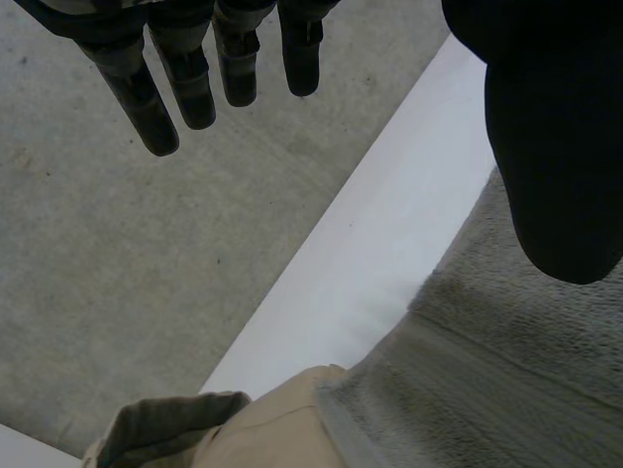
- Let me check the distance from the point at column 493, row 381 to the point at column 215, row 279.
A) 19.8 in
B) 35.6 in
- A
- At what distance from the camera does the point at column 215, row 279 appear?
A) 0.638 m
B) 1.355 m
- A
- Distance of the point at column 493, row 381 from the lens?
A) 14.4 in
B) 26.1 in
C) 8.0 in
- C
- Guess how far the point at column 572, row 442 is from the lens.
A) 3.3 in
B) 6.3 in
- B
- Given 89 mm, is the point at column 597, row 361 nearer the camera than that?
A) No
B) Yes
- A
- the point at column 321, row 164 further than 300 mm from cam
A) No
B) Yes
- B
